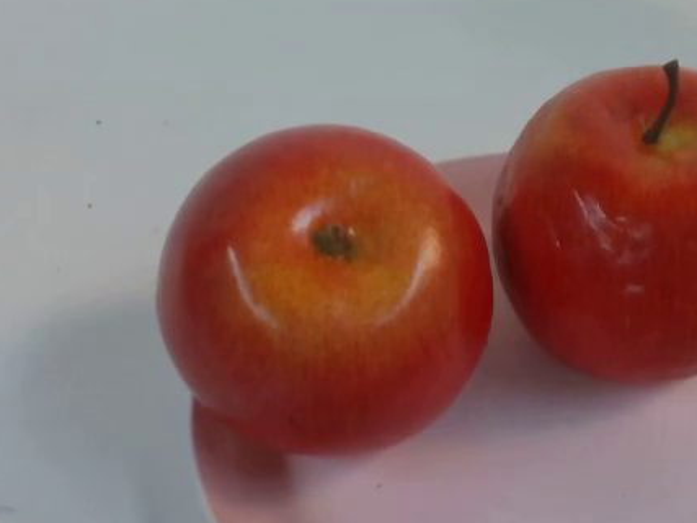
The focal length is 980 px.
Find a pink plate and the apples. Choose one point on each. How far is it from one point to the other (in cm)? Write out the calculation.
Pink plate: at (567, 514), depth ≈ 20.9 cm
Apples: at (325, 286), depth ≈ 16.7 cm
Difference in the image plane ≈ 6.8 cm
Depth difference = 20.9 - 16.7 = 4.2 cm
Total distance = sqrt(difference in the image plane^2 + depth difference^2) = sqrt(6.8^2 + 4.2^2) = 8.0 cm
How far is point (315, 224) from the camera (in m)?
0.17
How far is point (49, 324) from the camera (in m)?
0.24
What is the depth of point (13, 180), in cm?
27.4
